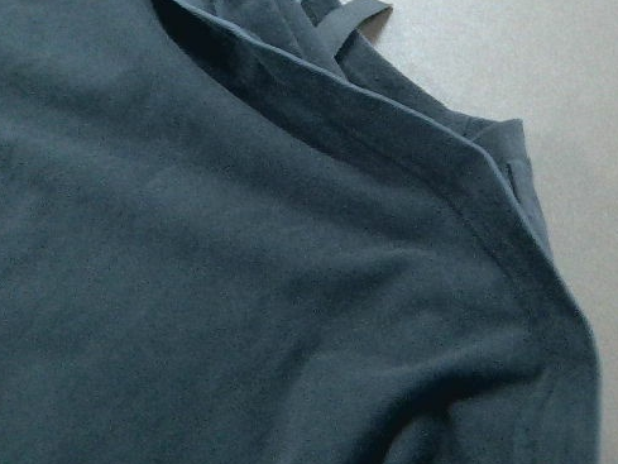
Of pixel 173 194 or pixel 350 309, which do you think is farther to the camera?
pixel 173 194

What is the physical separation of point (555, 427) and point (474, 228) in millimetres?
67

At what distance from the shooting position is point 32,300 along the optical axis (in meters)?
0.23

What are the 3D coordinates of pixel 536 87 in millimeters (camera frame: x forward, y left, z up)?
(231, -92, 58)

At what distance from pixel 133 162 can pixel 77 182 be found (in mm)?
25

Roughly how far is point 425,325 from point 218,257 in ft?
0.26

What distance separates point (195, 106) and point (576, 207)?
15.1cm

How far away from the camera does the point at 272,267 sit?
21.3 cm

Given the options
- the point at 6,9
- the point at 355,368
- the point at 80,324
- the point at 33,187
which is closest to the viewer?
the point at 355,368

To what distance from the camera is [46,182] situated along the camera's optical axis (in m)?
0.24

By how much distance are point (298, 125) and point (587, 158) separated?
0.361 feet

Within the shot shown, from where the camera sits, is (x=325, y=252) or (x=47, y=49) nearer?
(x=325, y=252)

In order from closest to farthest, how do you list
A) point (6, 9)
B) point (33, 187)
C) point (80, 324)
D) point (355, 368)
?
point (355, 368) → point (80, 324) → point (33, 187) → point (6, 9)

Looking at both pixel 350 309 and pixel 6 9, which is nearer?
pixel 350 309

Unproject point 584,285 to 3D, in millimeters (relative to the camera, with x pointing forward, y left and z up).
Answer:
(201, -96, -19)

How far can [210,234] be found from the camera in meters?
0.22

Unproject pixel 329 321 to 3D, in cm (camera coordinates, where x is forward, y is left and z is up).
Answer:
(20.4, -0.7, -3.1)

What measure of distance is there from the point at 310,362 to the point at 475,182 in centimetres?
8.4

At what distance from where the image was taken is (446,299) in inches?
7.60

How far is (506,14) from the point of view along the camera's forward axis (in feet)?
0.81

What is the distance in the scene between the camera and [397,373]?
189 mm

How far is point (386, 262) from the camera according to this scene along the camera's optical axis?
0.660ft

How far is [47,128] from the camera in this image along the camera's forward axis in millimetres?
252
